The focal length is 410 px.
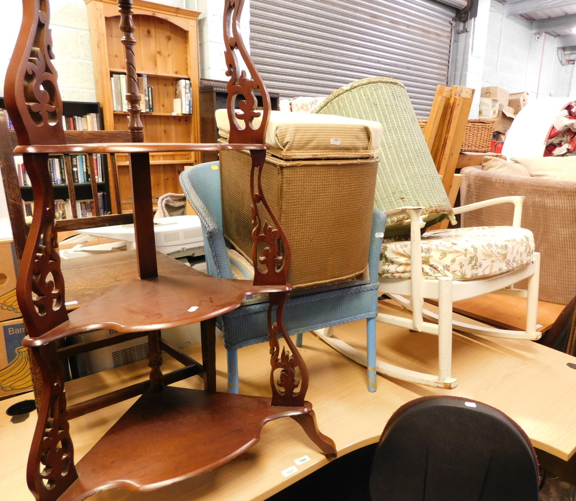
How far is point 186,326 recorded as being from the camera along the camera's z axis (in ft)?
4.91

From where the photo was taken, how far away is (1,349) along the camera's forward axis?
108 cm

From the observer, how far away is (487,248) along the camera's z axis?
1.26 metres

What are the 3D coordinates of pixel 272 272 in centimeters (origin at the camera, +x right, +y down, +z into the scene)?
(-4, 5, 93)

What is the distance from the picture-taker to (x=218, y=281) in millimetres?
951

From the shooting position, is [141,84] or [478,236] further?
[141,84]

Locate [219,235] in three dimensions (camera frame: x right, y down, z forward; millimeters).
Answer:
(-170, -38, 1021)

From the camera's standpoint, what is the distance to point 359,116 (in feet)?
4.30

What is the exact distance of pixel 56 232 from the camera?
733mm

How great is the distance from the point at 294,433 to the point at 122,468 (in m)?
0.47

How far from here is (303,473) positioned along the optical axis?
98 cm

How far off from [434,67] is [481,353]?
14.2 ft

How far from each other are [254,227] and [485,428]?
594mm

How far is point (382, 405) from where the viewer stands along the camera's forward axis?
1.23m

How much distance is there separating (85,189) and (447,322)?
8.47ft

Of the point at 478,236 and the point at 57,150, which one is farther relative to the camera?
the point at 478,236

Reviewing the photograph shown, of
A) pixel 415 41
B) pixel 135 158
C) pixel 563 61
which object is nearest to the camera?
pixel 135 158

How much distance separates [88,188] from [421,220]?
241cm

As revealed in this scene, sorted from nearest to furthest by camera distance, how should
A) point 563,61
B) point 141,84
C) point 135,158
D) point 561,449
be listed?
point 135,158 → point 561,449 → point 141,84 → point 563,61

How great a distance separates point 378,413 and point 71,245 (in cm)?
118

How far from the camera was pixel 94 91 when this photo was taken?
284 centimetres

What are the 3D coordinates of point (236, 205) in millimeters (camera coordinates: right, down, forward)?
(-141, -124, 1133)

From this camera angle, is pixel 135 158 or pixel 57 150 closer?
pixel 57 150
